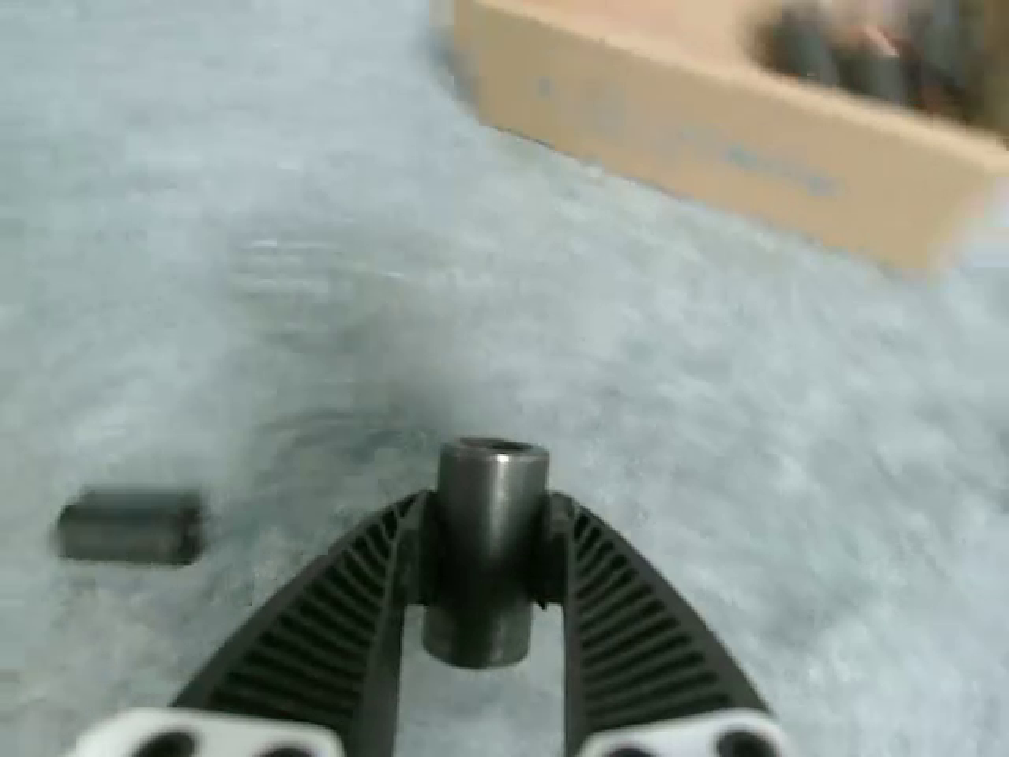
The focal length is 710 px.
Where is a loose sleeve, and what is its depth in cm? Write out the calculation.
Pixel: (131, 529)
Opposite edges: (55, 527), (202, 527)
Size in pixels = 202 - 55 = 147 px
Actual size ≈ 4.0 cm
Distance from the camera = focal length · actual size / size in pixels = 710 · 4.0 / 147 = 19.3 cm
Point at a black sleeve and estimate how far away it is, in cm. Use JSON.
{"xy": [491, 475], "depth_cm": 11.0}
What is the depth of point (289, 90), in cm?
26.0
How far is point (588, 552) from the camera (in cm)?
10.9
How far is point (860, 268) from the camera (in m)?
0.212
